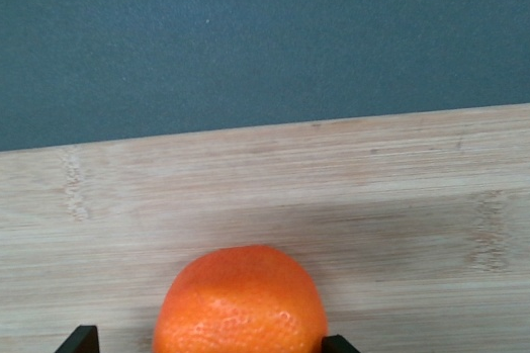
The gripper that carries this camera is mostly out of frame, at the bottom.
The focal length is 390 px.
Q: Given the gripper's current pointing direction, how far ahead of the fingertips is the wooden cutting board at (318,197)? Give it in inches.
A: Roughly 0.6 in.
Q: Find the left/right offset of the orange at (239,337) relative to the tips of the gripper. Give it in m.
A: Right by 0.010 m.
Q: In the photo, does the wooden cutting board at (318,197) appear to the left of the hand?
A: Nope.
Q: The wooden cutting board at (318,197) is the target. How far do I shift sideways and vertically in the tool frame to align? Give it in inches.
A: Right by 1.8 in and up by 2.5 in.
